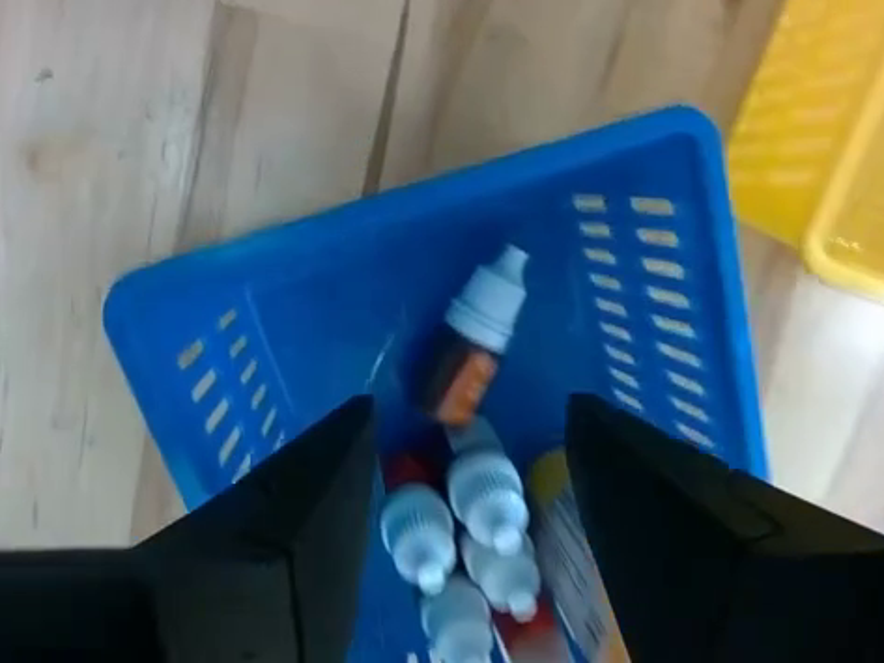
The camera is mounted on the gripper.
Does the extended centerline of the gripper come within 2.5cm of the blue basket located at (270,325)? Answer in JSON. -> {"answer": false}
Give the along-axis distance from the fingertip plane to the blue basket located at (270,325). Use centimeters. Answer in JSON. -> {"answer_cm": 5.5}
